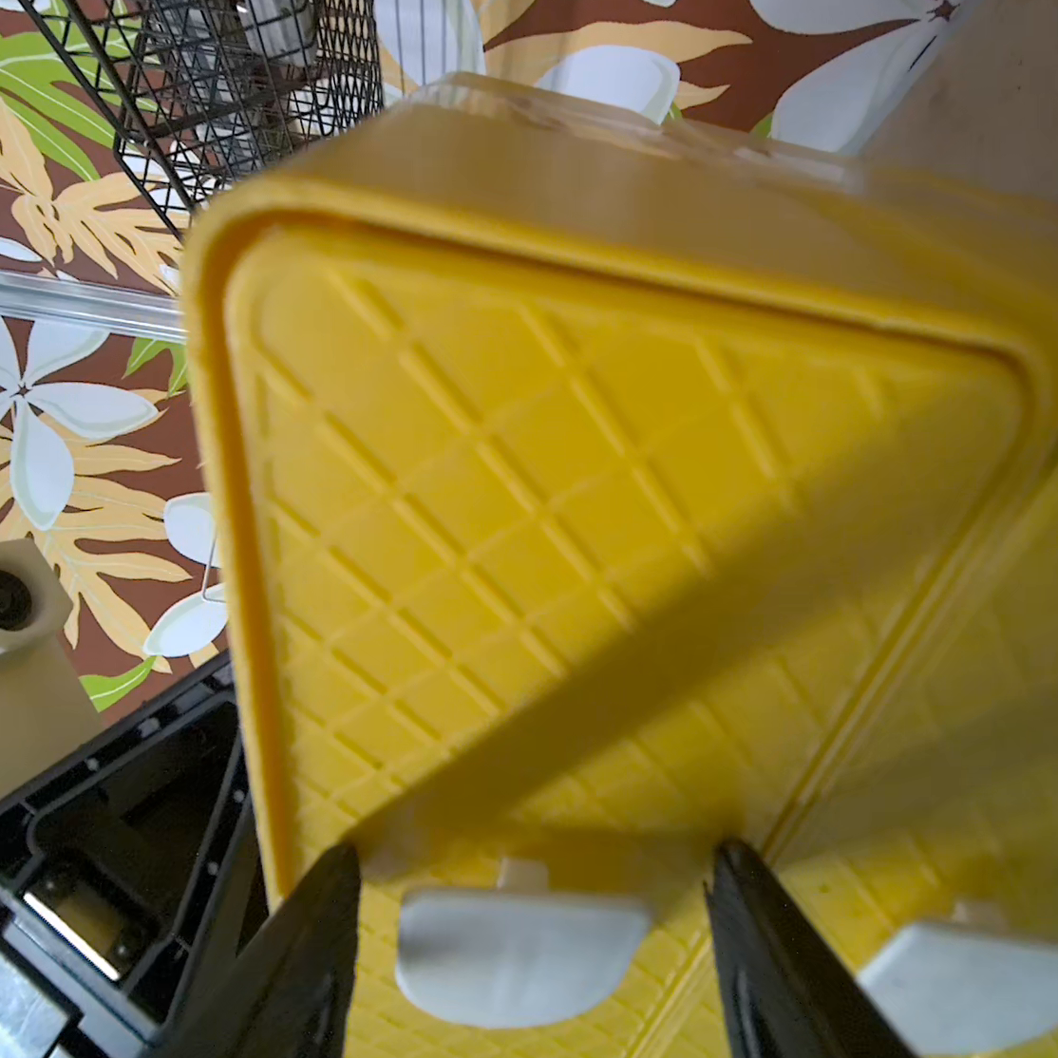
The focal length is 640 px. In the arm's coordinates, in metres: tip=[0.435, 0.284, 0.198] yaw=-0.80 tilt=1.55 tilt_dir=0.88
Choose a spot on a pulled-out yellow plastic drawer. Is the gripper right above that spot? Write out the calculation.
Pulled-out yellow plastic drawer: pixel (817, 505)
Where the gripper would land: (623, 889)
Offset right in the image ~ 0.065 m
Offset up in the image ~ 0.000 m
Image right, in the arm's axes = (cos(yaw), sin(yaw)) = (cos(-0.80), sin(-0.80)) = (0.697, -0.717)
Image up, in the arm's axes = (-sin(yaw), cos(yaw)) = (0.717, 0.697)
Move = offset right * image right + offset up * image up = 0.065 * (0.697, -0.717) + 0.000 * (0.717, 0.697) = (0.045, -0.047) m
Target = tip + move = (0.435, 0.284) + (0.045, -0.047) = (0.480, 0.237) m
Length of the move = sqrt(0.045**2 + (-0.047)**2) = 0.065 m
Lined up (within 0.02 m)? 0.065 >= 0.02, so no
